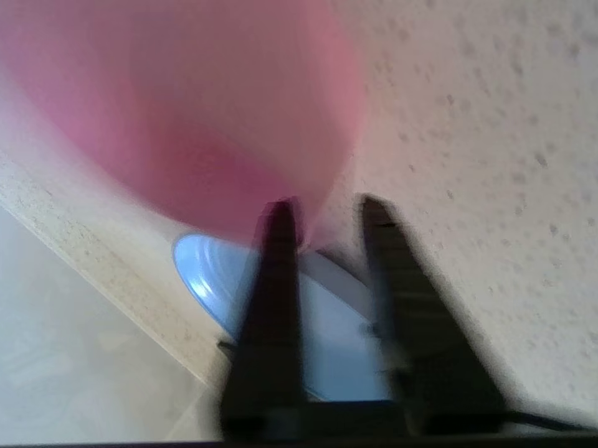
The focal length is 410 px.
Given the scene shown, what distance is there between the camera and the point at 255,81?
6.69 inches

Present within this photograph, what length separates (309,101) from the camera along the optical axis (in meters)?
0.162

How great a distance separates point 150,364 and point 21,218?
0.825 ft

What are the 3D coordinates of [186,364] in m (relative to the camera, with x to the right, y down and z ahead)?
(-0.162, 0.202, 0.579)

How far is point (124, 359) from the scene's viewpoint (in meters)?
0.546

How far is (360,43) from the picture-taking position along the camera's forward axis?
13.5 cm

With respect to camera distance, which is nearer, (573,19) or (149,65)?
(573,19)

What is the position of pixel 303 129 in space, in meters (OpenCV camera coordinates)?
(0.002, -0.040, 0.174)

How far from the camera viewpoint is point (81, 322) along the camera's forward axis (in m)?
0.522

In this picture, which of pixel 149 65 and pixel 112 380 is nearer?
pixel 149 65

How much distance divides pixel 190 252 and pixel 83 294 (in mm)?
303

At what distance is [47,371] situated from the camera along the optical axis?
0.507 metres

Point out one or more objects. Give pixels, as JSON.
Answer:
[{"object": "pink bowl", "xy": [175, 106]}, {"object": "countertop", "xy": [517, 187]}]

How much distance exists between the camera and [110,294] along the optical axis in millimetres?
534

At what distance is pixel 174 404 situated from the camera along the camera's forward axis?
57.4 cm

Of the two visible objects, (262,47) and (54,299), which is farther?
(54,299)

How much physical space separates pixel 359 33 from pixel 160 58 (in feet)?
0.340

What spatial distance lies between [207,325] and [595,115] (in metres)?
0.481
